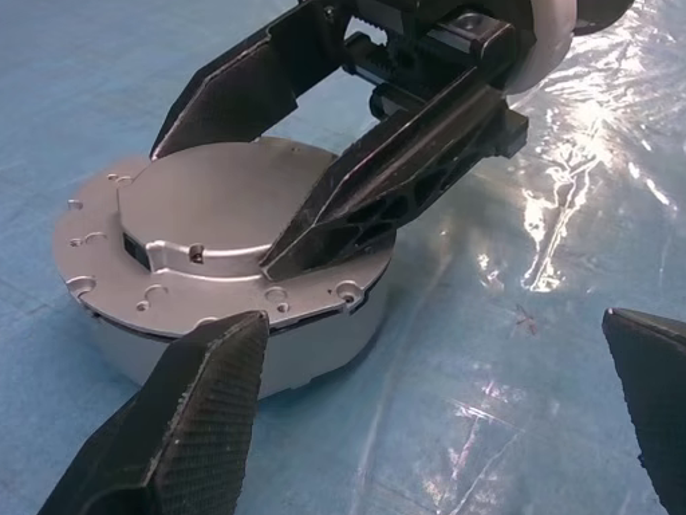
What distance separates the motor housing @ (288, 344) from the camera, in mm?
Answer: 125 mm
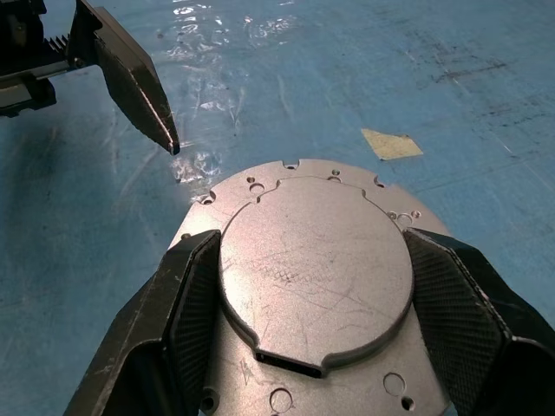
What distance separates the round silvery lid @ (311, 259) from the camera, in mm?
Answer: 93 mm
